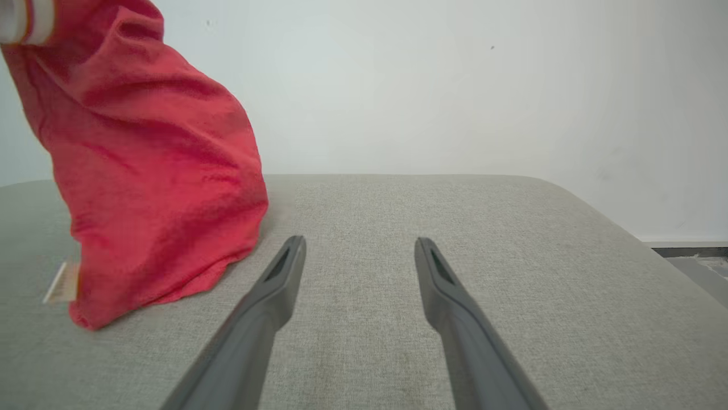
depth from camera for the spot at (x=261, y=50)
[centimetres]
55.6cm
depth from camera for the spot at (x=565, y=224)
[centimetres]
33.8cm
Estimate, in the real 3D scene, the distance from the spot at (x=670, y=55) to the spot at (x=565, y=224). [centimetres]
57.9cm
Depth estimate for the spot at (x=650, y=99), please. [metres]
0.604m
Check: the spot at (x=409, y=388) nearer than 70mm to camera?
Nope
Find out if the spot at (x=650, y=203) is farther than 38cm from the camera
Yep
